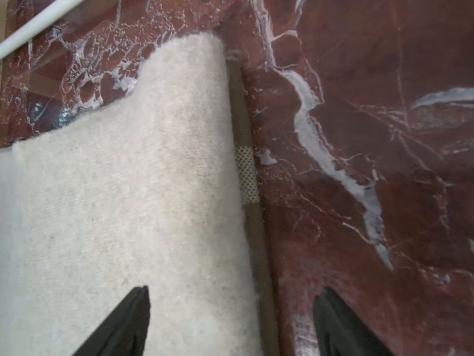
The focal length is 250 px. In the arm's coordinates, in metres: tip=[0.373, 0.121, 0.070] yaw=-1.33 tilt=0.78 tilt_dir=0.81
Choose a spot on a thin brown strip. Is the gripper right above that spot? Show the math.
Thin brown strip: at (250, 170)
Spot straight below the gripper: (278, 266)
Error right in the image ≈ -0.012 m
Error up in the image ≈ 0.052 m
Image right, in the arm's axes = (cos(yaw), sin(yaw)) = (cos(-1.33), sin(-1.33)) = (0.238, -0.971)
Image up, in the arm's axes = (-sin(yaw), cos(yaw)) = (0.971, 0.238)
Move = error right × image right + error up × image up = -0.012 × (0.238, -0.971) + 0.052 × (0.971, 0.238) = (0.048, 0.024) m
New position = tip + move = (0.373, 0.121) + (0.048, 0.024) = (0.421, 0.145) m
Length of the move = √(0.048² + 0.024²) = 0.054 m
Lined up (within 0.02 m)? 0.054 ≥ 0.02, so no
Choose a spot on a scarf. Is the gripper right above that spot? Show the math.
Scarf: at (93, 208)
Spot straight below the gripper: (278, 266)
Error right in the image ≈ -0.138 m
Error up in the image ≈ 0.030 m
Image right, in the arm's axes = (cos(yaw), sin(yaw)) = (cos(-1.33), sin(-1.33)) = (0.238, -0.971)
Image up, in the arm's axes = (-sin(yaw), cos(yaw)) = (0.971, 0.238)
Move = error right × image right + error up × image up = -0.138 × (0.238, -0.971) + 0.030 × (0.971, 0.238) = (-0.004, 0.141) m
New position = tip + move = (0.373, 0.121) + (-0.004, 0.141) = (0.369, 0.262) m
Length of the move = √((-0.004)² + 0.141²) = 0.141 m
Lined up (within 0.02 m)? 0.141 ≥ 0.02, so no
